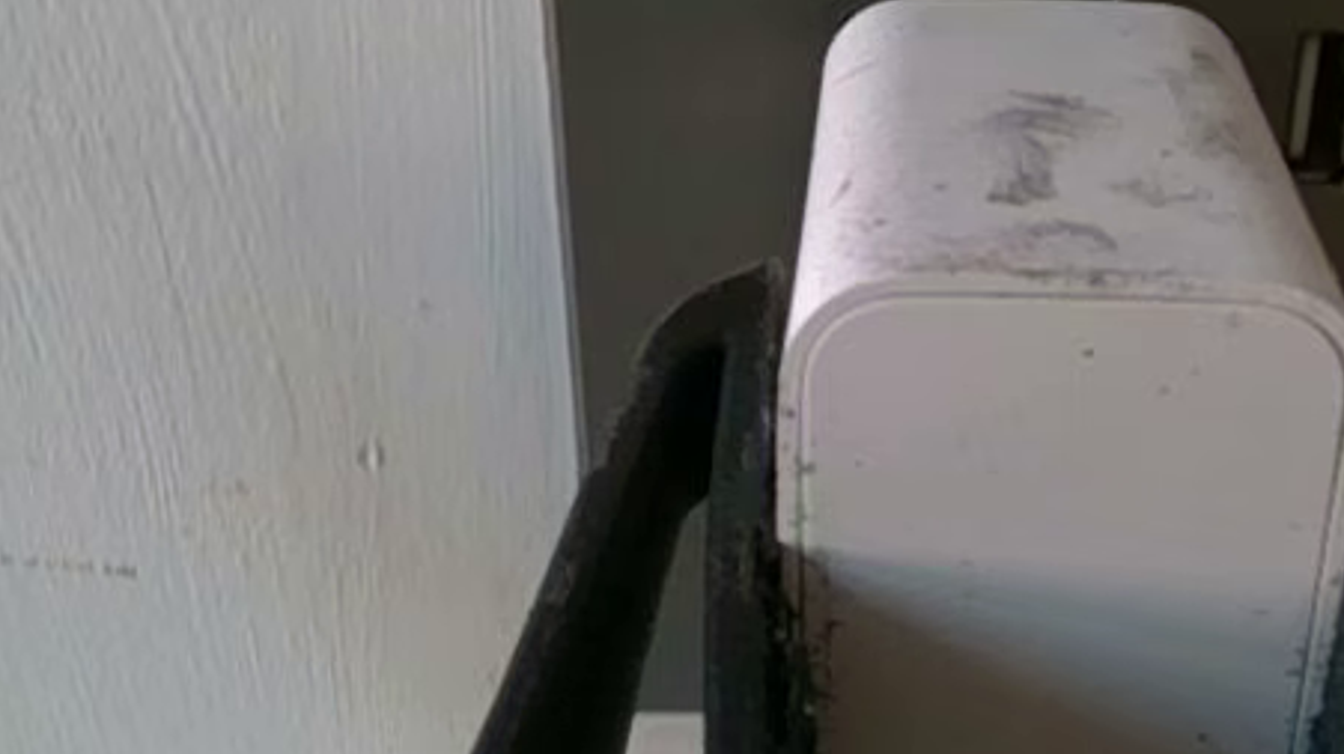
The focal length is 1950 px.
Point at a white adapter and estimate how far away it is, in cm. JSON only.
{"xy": [1074, 379], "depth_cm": 9.3}
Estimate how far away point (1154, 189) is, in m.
0.101
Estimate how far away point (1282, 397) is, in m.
0.093
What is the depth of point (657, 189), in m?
0.161
